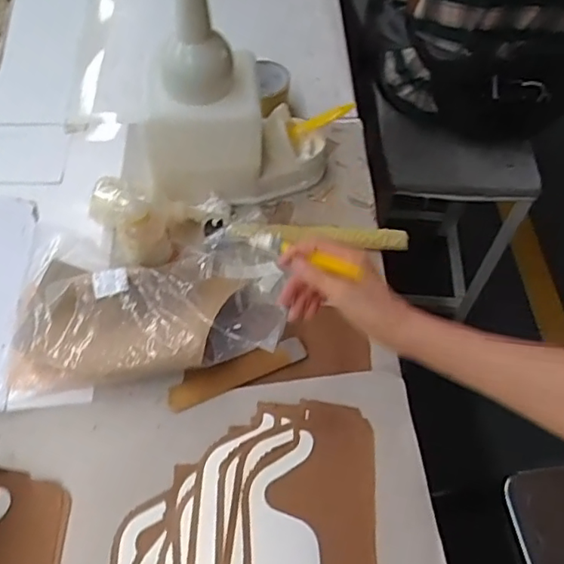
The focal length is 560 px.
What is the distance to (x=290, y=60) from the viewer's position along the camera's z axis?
1.22 m

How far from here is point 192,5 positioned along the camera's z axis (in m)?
0.59

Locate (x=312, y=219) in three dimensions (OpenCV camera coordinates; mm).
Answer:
(41, -87, 792)

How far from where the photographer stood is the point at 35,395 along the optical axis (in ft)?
2.10

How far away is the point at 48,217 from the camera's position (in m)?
0.77

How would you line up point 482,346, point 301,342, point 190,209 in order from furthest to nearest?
1. point 190,209
2. point 301,342
3. point 482,346

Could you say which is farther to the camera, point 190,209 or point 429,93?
point 429,93

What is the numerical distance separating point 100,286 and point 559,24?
2.840 feet

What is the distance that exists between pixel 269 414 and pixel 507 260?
3.630 feet

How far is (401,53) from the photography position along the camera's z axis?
1.05 meters

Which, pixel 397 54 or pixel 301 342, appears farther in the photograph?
pixel 397 54

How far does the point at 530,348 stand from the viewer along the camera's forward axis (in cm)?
49.0

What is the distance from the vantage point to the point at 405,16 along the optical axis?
3.308ft

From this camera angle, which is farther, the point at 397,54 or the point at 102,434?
the point at 397,54

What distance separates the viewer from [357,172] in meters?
0.83

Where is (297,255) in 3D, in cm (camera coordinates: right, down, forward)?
(1.4, -2.5, 54.8)

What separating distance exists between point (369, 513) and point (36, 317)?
44.1 centimetres

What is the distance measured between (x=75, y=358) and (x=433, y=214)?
46.91 inches

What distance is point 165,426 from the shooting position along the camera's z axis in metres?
0.64

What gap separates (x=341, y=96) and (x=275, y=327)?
64.3 centimetres

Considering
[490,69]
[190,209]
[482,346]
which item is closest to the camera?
[482,346]

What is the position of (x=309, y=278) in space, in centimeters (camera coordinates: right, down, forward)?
(2.6, -0.3, 53.8)

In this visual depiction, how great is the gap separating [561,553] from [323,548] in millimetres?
512
